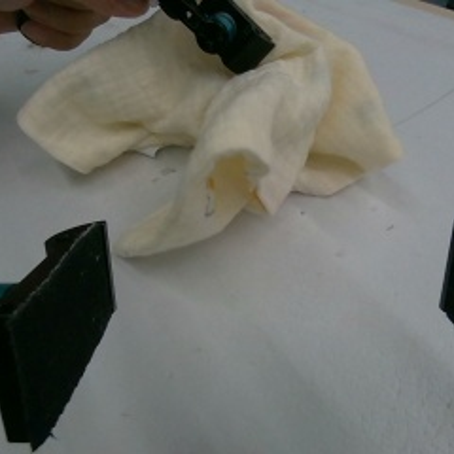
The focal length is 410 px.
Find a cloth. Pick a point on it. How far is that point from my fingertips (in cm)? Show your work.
Where the fingertips would meet: pixel (266, 250), depth ≈ 11.2 cm
Cloth: pixel (241, 122), depth ≈ 16.3 cm
Ahead = object depth - fingertip depth = 16.3 - 11.2 = 5.1 cm
Right of the fingertips ≈ -0.6 cm
Down from the fingertips ≈ -4.8 cm
Distance = sqrt(ahead^2 + right^2 + down^2) = sqrt(5.1^2 + (-0.6)^2 + (-4.8)^2) = 7.0 cm
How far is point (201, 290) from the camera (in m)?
0.181
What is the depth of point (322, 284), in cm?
18.2
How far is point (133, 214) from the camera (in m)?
0.217
